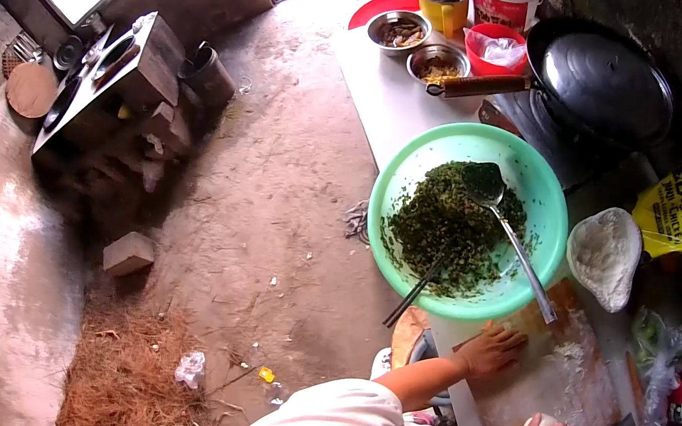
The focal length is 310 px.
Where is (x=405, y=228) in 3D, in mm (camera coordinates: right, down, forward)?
(128, 32, 613)

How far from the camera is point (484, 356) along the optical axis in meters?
0.475

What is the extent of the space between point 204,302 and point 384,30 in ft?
5.105

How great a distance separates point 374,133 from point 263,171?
3.656 ft

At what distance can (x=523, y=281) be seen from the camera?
1.633 ft

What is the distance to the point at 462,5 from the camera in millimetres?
696

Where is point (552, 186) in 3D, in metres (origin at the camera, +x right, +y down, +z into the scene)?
(0.401, -0.039, 0.494)

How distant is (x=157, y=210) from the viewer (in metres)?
1.858

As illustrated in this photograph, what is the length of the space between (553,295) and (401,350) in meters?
0.423

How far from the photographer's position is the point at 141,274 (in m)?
1.737

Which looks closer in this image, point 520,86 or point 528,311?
point 520,86

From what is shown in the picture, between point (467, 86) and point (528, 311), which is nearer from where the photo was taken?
point (467, 86)

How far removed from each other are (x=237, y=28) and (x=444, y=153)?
2409 mm

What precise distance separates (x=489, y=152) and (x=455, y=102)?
0.215 meters

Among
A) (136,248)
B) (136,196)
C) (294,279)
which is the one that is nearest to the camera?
(294,279)

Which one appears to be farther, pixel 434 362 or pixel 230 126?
pixel 230 126

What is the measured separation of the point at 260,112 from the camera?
1.872 meters

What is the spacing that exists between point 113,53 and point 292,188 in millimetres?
1617

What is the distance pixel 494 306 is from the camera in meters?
0.467

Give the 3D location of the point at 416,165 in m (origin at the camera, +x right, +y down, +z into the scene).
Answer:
(0.157, -0.097, 0.631)

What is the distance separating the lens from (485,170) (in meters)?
0.603

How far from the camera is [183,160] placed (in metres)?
1.847

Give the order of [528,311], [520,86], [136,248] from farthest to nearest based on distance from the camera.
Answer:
[136,248] → [528,311] → [520,86]
